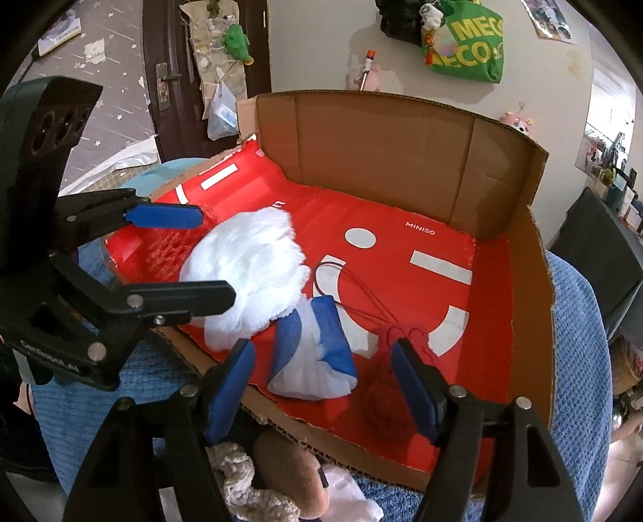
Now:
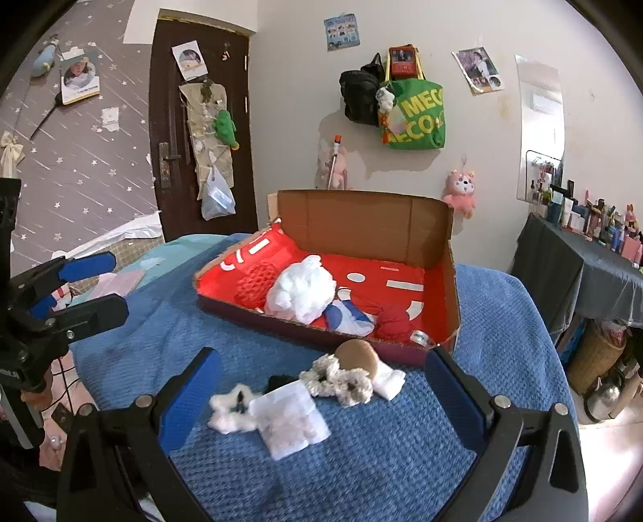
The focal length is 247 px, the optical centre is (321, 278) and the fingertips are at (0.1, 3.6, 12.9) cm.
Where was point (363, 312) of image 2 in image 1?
[348, 330]
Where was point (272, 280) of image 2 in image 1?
[191, 251]
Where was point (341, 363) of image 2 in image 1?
[258, 477]
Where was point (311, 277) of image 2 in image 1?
[252, 259]
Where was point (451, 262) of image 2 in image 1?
[539, 255]
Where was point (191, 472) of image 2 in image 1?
out of view
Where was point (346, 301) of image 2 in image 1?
[321, 300]
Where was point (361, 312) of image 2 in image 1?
[341, 336]
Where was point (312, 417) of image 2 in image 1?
out of view
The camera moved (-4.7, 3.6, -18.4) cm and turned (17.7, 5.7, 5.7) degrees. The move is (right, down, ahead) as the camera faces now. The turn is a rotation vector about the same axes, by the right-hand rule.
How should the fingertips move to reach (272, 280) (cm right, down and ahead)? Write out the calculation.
Same point in image 1: (191, 251)
Lens distortion: noticeable, but triangulation still works here
Corrected for the turn = (191, 251) rotated by (-17.7, -5.7, -5.7) degrees = (156, 344)
Disparity in x = 156 - 272 = -116 px
Pixels from centre = 156 - 321 = -165 px
Depth = (focal length × move right - pixels from centre × move ahead) / disparity = (247 × (-4.7) - (-165) × (-18.4)) / (-116) = (-1160.9 - 3036) / (-116) = -4196.9 / (-116) = 36.2 cm
Right of the camera ≈ -7.3 cm
Down from the camera ≈ 0.2 cm
Offset = (right, down, depth) - fingertips = (-7.3, 0.2, 36.2) - (0.1, 3.6, 12.9) = (-7.4, -3.4, 23.3) cm
If I closed now, would that point be between the fingertips? no
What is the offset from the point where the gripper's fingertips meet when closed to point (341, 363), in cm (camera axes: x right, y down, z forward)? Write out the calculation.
Same point in image 1: (258, 477)
Lens distortion: too large to triangulate
Depth ≈ 23.9 cm
Right of the camera ≈ 2.0 cm
Down from the camera ≈ 8.6 cm
Offset = (right, down, depth) - fingertips = (2.0, 8.6, 23.9) - (0.1, 3.6, 12.9) = (1.9, 5.0, 11.0) cm
If I closed now, would that point be between the fingertips? no
